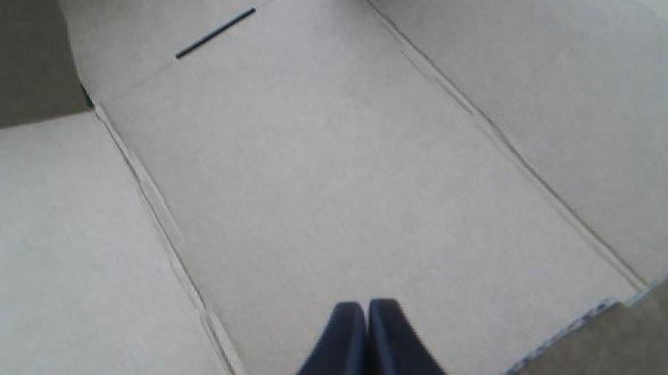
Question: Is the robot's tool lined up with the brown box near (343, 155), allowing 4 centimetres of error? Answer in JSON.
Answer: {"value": true}

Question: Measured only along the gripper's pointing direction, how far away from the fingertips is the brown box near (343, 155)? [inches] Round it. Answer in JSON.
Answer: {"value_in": 8}

